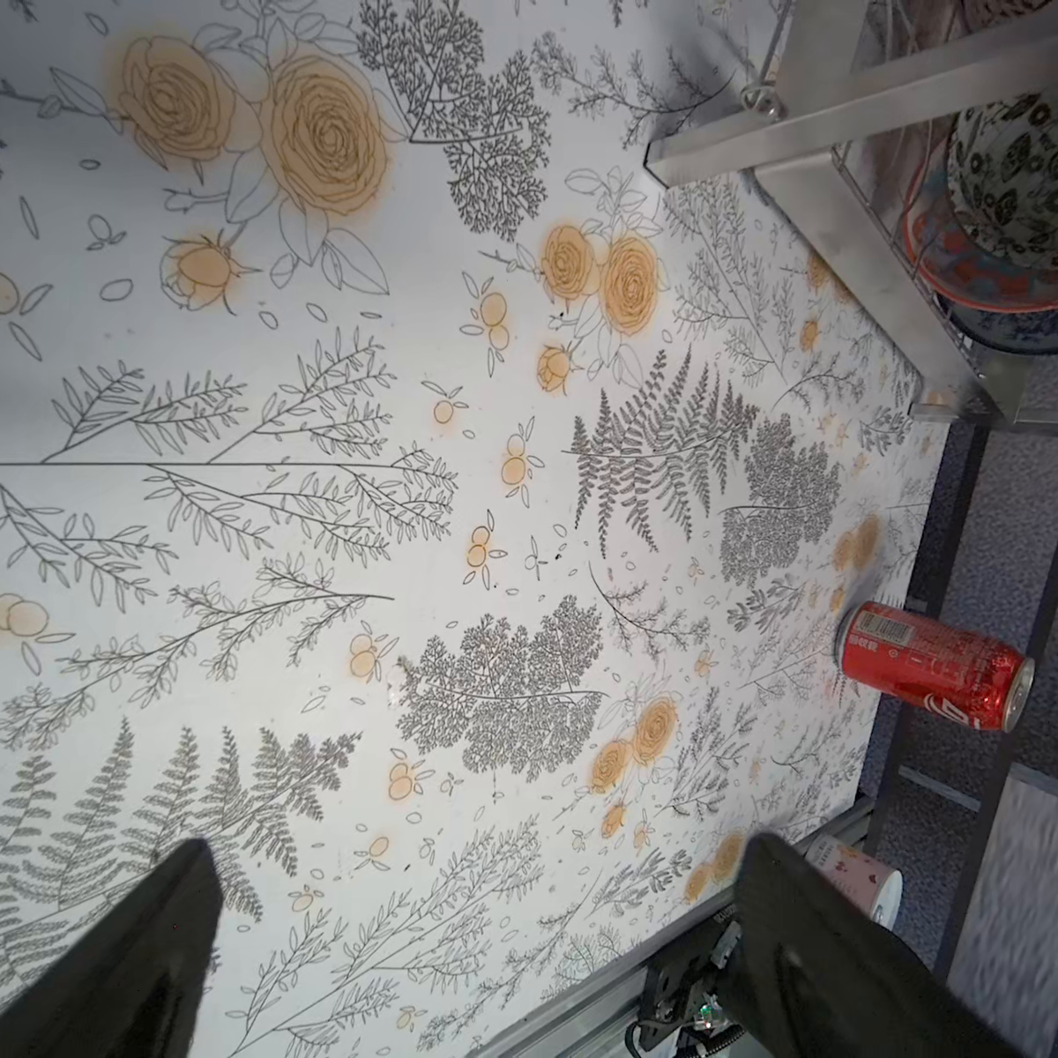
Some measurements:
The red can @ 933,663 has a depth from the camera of 44.7 centimeters.
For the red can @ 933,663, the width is 6.3 centimeters.
